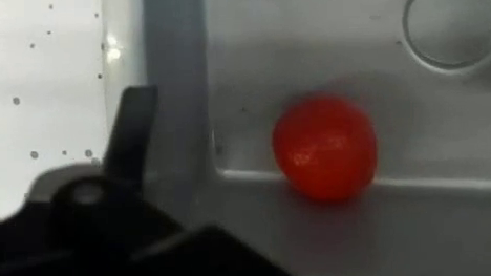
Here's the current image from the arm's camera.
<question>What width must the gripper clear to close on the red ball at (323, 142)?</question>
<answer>1.5in</answer>
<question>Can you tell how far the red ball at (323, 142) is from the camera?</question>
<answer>11.6in</answer>
